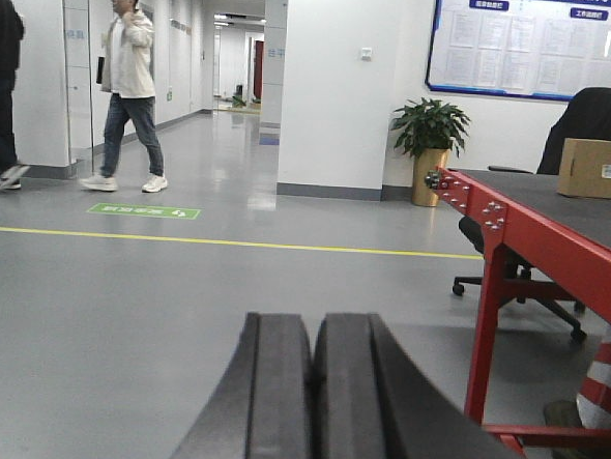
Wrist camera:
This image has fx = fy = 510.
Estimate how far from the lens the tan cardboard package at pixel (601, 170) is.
1.316 m
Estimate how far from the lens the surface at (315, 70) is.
4.080 m
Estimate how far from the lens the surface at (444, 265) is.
2.918 m
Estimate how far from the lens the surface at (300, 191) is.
4.325 m
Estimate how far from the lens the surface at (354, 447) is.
0.077 m
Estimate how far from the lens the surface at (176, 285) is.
2.405 m
